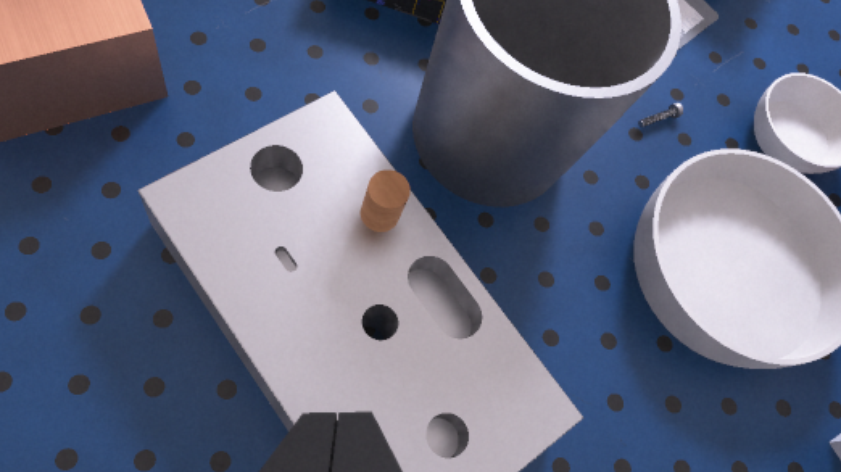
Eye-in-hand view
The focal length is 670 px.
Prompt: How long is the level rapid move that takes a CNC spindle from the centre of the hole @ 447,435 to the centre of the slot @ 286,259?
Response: 9 cm

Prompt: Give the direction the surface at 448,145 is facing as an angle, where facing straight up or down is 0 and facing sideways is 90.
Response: 87 degrees

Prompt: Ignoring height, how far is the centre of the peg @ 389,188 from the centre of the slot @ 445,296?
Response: 4 cm

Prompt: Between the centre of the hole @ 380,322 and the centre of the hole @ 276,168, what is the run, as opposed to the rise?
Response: 7 cm

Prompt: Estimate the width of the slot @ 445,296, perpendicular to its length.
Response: 2 cm

